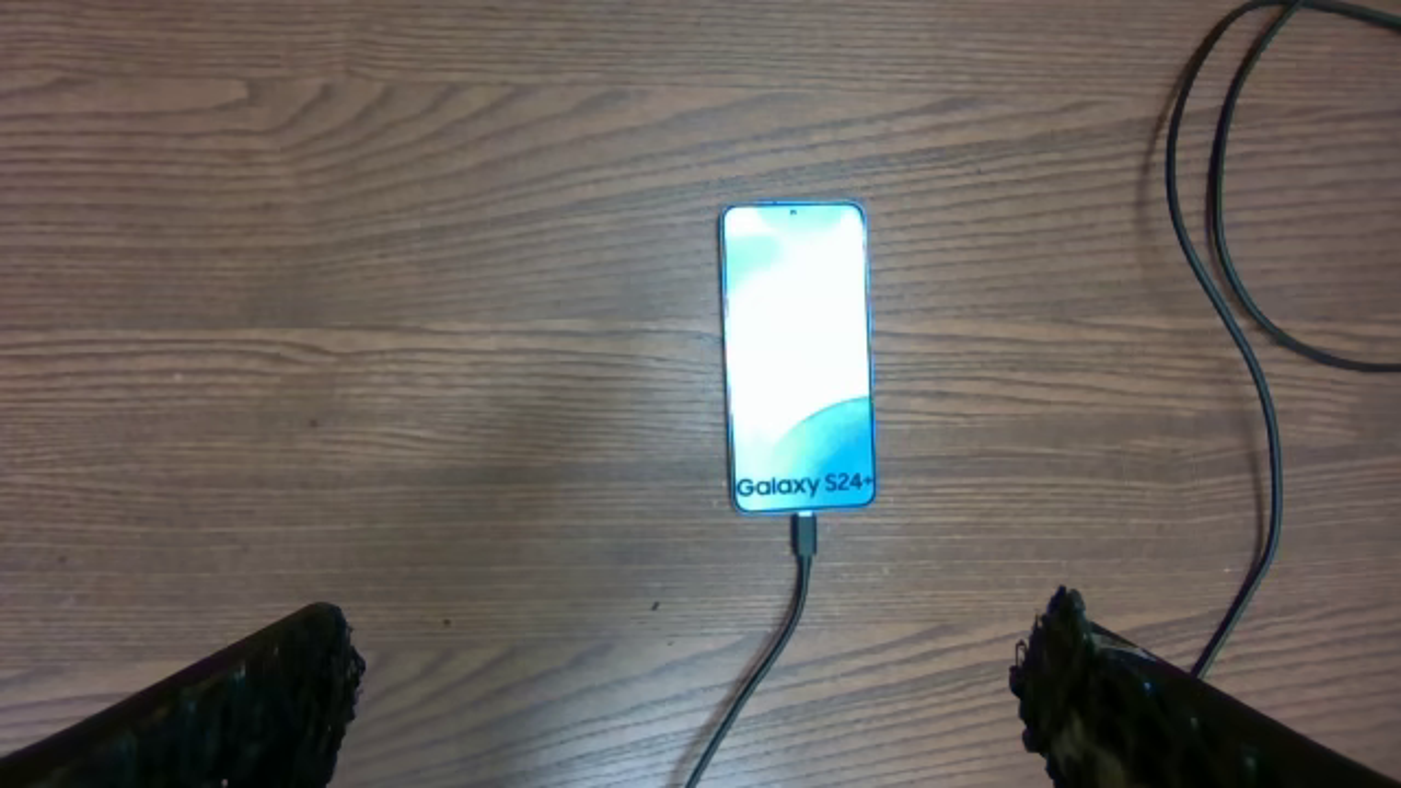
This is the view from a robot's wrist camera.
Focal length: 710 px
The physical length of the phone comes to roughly 15.6 cm.
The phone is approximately 7.4 cm in width.
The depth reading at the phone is 36.3 cm.
